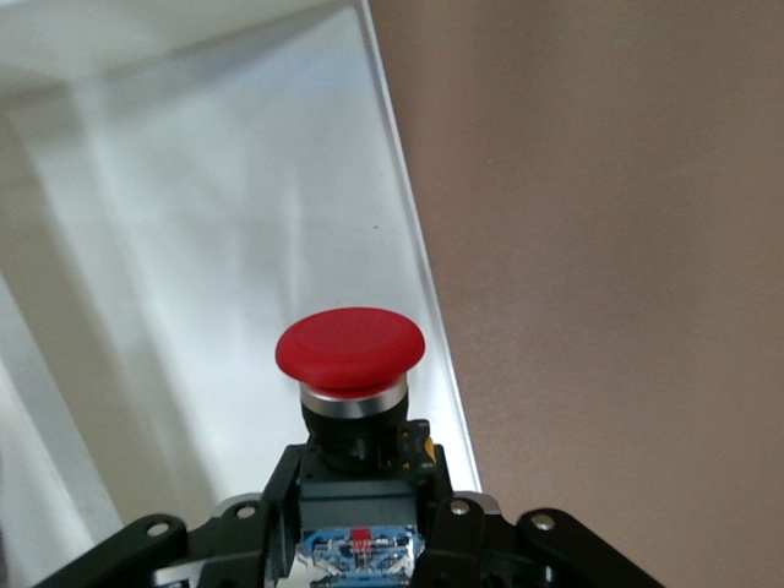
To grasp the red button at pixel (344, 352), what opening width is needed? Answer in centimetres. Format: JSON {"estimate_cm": 3.9}
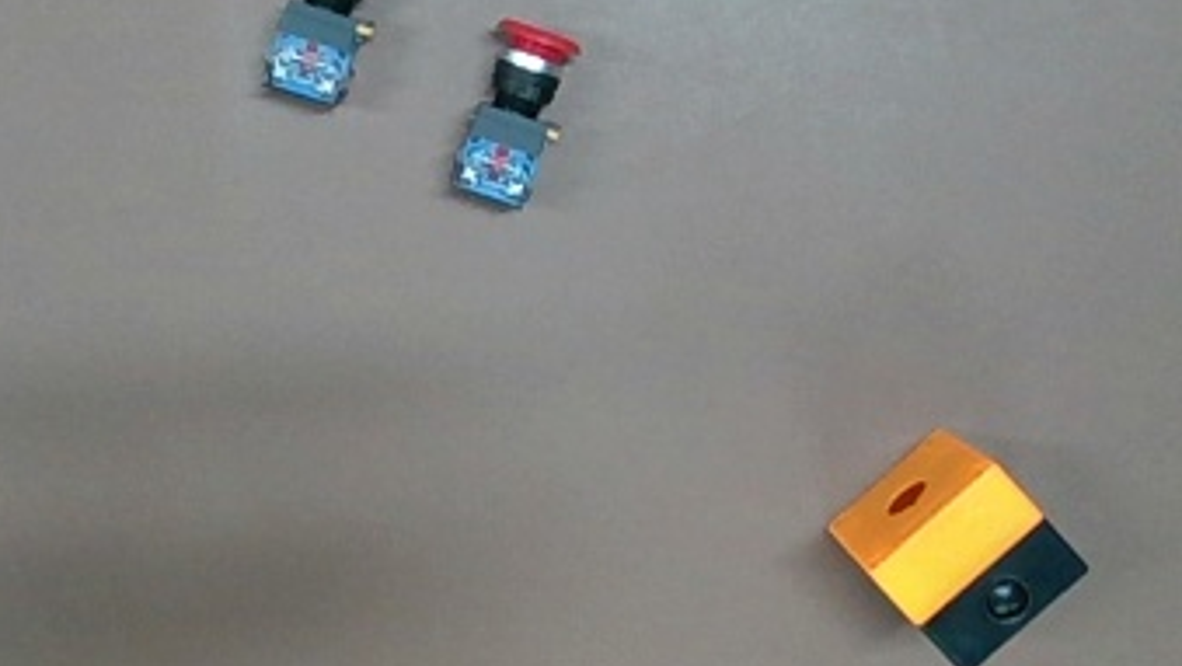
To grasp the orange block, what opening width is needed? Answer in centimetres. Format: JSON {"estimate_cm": 7.0}
